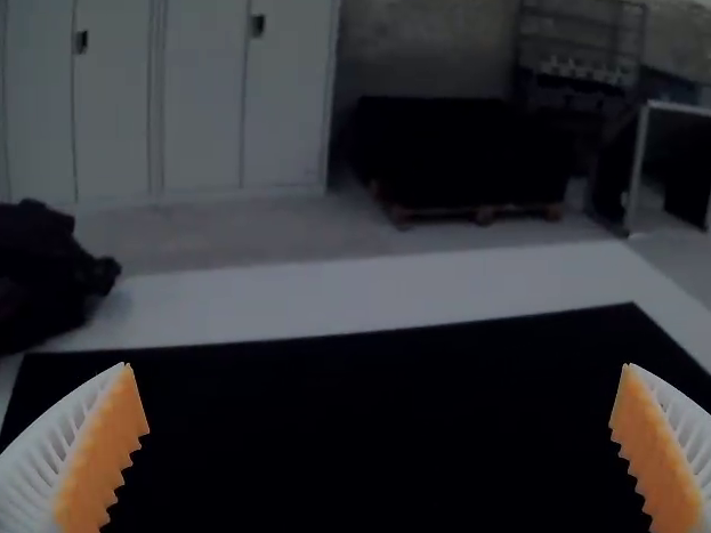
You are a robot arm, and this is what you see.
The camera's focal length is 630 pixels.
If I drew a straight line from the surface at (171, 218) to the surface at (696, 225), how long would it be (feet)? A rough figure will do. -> approx. 10 ft
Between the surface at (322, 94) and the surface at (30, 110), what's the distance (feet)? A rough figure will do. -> approx. 5 ft
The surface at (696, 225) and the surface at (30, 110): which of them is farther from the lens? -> the surface at (696, 225)
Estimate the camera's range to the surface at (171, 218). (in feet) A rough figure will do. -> approx. 10 ft
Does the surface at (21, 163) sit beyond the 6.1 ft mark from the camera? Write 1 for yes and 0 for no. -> 1
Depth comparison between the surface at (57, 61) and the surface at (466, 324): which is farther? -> the surface at (57, 61)
